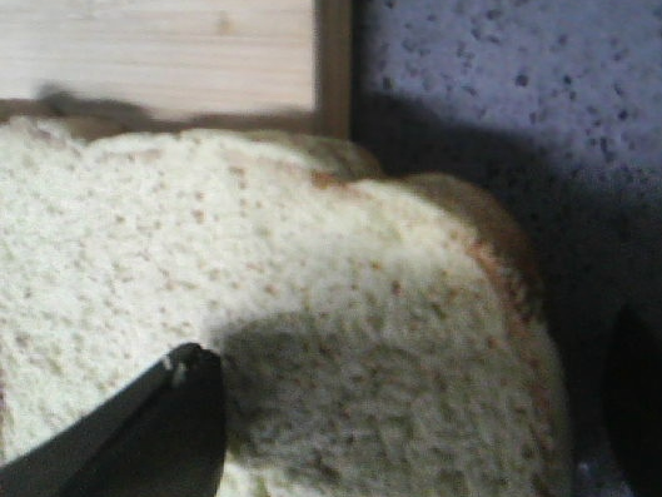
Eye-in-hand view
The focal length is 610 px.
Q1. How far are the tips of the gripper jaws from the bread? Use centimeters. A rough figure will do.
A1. 2 cm

